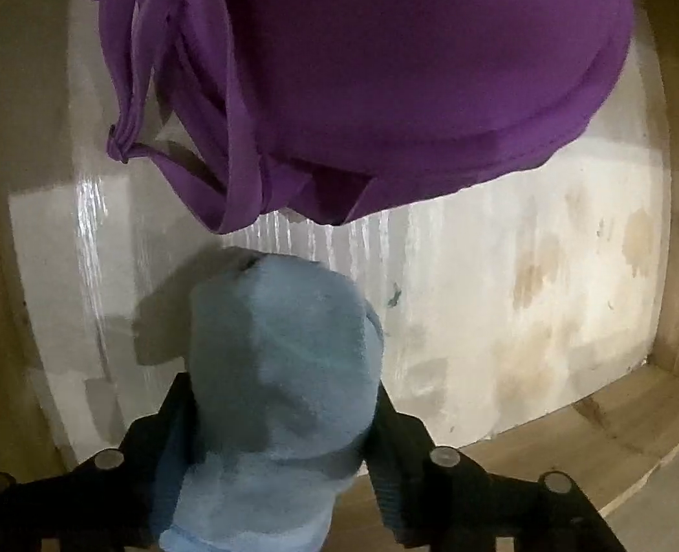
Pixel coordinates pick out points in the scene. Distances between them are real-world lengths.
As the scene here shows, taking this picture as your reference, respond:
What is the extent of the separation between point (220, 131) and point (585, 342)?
200 millimetres

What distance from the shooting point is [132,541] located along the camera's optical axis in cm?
5.5

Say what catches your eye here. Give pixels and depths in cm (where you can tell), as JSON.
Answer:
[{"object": "purple bra", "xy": [397, 54]}, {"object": "blue underwear", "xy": [280, 391], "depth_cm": 9.3}]

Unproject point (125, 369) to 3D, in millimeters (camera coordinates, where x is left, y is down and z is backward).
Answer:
(70, 31, -115)

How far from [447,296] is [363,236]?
41 mm

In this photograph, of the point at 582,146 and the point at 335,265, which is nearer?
the point at 335,265

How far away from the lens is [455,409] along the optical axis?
16.1 centimetres

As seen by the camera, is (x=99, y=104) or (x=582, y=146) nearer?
(x=99, y=104)

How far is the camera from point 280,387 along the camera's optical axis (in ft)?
0.307

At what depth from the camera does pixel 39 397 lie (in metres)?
0.108

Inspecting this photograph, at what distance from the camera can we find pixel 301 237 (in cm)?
12.5

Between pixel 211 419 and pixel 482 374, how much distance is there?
0.116 m

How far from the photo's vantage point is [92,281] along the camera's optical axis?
0.346 feet

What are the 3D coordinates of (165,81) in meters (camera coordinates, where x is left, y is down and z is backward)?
(0.049, -0.058, -0.099)

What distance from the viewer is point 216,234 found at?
0.116 m

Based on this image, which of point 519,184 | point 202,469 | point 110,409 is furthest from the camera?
point 519,184

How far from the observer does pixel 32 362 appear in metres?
0.105

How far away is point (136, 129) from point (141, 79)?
15 mm
